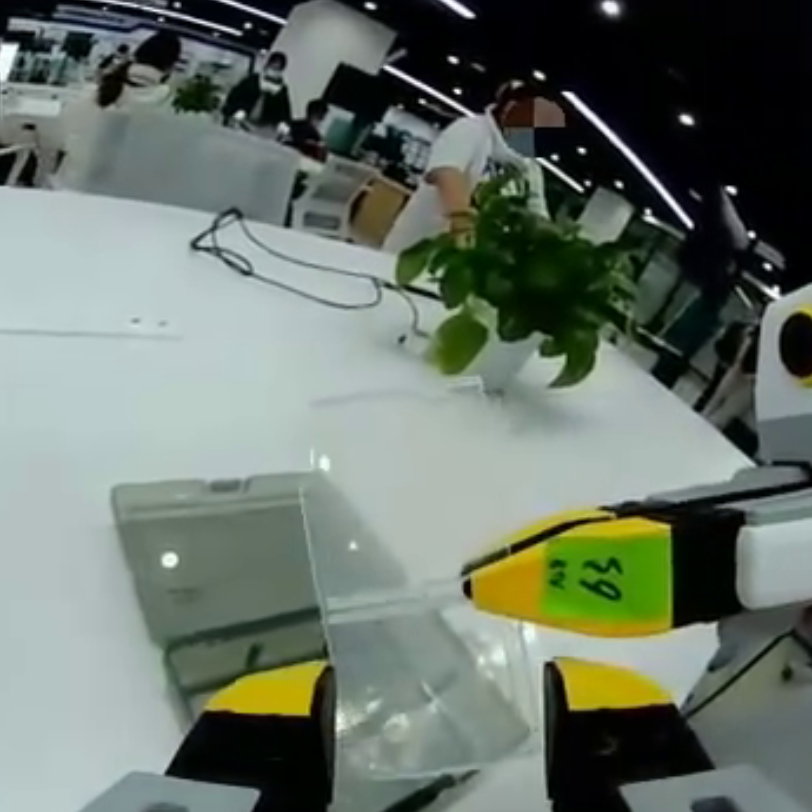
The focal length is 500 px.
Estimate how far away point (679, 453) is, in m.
1.039
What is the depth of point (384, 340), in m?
0.737
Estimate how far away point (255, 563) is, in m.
0.277
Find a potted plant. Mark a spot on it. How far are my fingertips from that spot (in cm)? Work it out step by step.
Where the fingertips would meet: pixel (448, 677), depth ≈ 11.6 cm
Potted plant: pixel (526, 285), depth ≈ 62.8 cm
Ahead = object depth - fingertip depth = 62.8 - 11.6 = 51.2 cm
Right of the fingertips ≈ 11.8 cm
Down from the fingertips ≈ -27.1 cm
Total distance = √(ahead² + right² + down²) = √(51.2² + 11.8² + (-27.1)²) = 59.1 cm
